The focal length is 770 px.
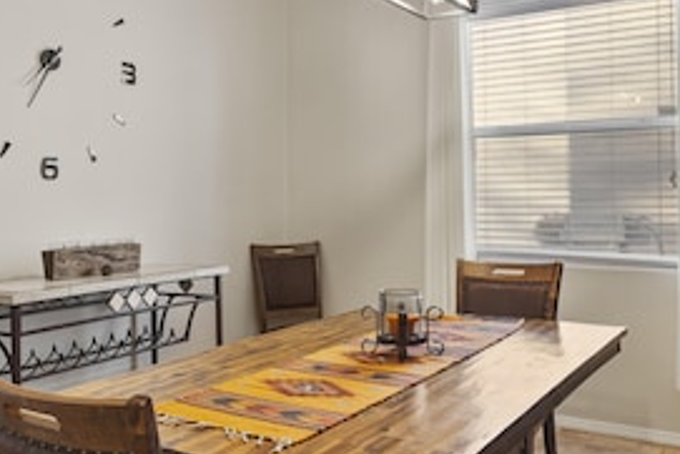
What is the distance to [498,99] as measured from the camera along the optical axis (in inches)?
170

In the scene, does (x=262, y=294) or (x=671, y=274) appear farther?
(x=262, y=294)

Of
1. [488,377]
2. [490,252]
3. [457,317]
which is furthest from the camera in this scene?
[490,252]

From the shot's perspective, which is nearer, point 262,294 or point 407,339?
point 407,339

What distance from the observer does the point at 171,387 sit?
1.99m

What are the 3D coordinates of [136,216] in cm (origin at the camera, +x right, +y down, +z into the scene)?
(-105, -6, 392)

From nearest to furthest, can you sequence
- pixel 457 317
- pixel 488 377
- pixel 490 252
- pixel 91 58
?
pixel 488 377 < pixel 457 317 < pixel 91 58 < pixel 490 252

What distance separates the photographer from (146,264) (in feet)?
12.8

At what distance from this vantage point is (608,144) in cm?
402

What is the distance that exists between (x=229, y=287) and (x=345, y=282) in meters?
0.72

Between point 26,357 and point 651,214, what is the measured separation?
304 centimetres

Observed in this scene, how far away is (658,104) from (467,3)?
1660 millimetres

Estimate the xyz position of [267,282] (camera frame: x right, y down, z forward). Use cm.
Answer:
(-44, 32, 458)

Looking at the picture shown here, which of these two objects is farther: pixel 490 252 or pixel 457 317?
pixel 490 252

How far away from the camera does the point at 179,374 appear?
2116 mm

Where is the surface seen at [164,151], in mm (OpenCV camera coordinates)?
(-953, -412, 4086)

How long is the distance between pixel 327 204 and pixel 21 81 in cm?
209

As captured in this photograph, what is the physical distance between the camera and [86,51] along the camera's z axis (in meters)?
3.59

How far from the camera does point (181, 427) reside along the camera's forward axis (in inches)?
64.5

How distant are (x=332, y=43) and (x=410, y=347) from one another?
111 inches

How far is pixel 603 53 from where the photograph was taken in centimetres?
400

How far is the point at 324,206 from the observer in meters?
4.85

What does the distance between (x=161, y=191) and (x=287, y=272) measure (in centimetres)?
97
